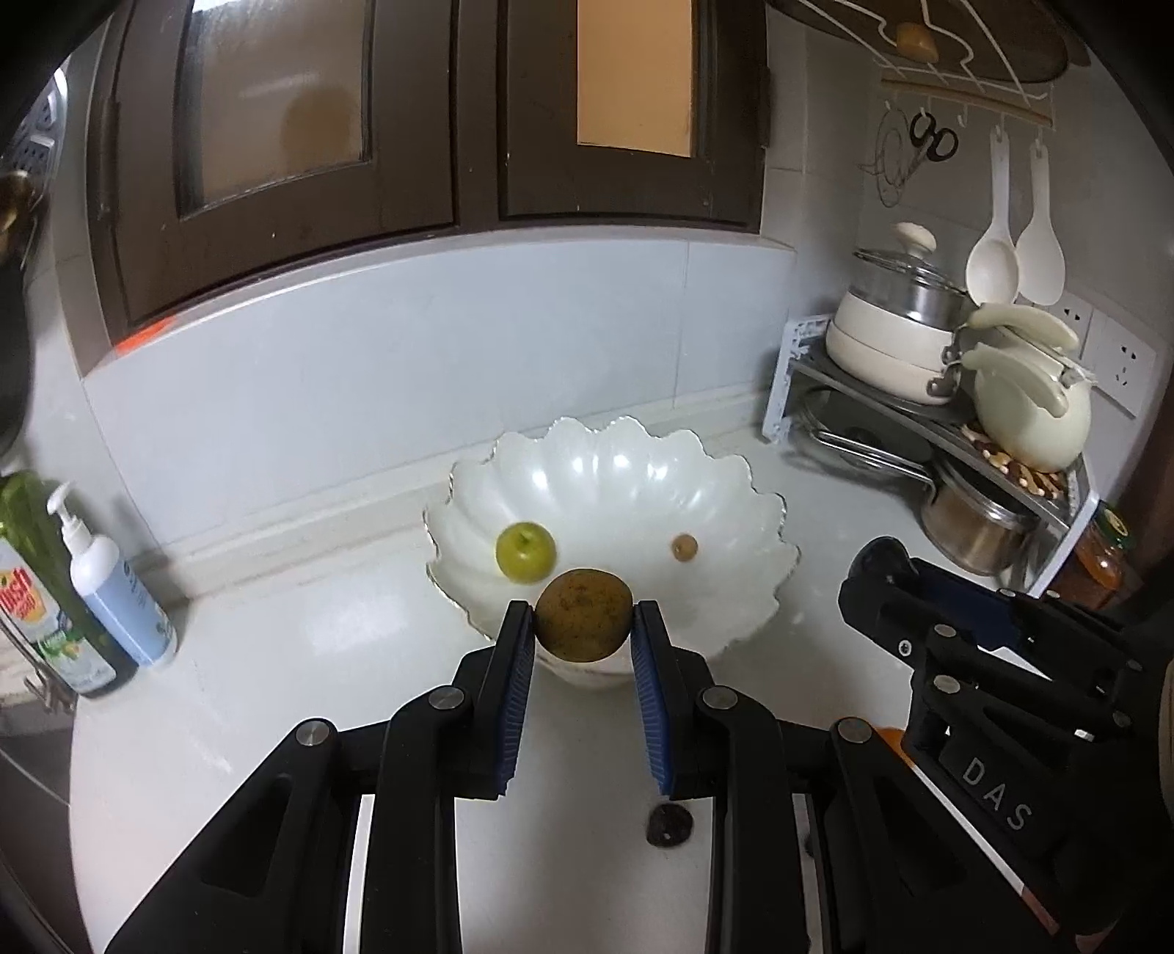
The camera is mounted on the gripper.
Input: nearer the camera? the dark fruit at [668, 824] or the corner rack
A. the dark fruit
B. the corner rack
Output: A. the dark fruit
Input: nearer the camera? the small tan fruit at [684, 546] or the round brown fruit at [584, 616]
A. the round brown fruit
B. the small tan fruit
Output: A. the round brown fruit
Input: How far is the white scalloped bowl from where the picture was taken?
A. 0.233 meters
B. 0.382 meters
Output: B. 0.382 meters
Input: Measure the width of the green fruit at [526, 550] from the image.
A. 0.025 meters
B. 0.048 meters
C. 0.092 meters
D. 0.013 meters
Output: B. 0.048 meters
